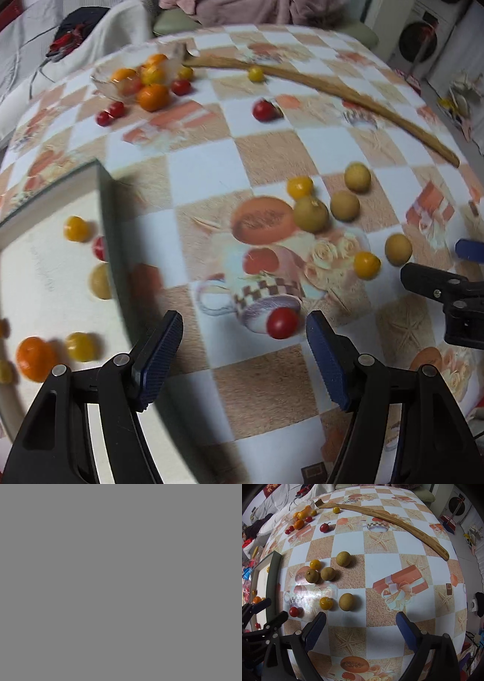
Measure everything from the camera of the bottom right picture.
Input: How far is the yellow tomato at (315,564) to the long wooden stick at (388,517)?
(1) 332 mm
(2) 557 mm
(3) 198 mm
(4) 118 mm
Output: 3
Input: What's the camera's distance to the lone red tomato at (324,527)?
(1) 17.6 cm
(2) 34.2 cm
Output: 1
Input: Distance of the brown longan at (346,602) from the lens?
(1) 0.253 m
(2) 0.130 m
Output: 2
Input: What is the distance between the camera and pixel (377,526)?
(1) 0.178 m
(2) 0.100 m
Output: 1
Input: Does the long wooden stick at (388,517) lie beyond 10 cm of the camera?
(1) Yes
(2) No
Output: 1
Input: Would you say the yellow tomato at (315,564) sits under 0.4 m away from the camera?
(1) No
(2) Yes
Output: 2
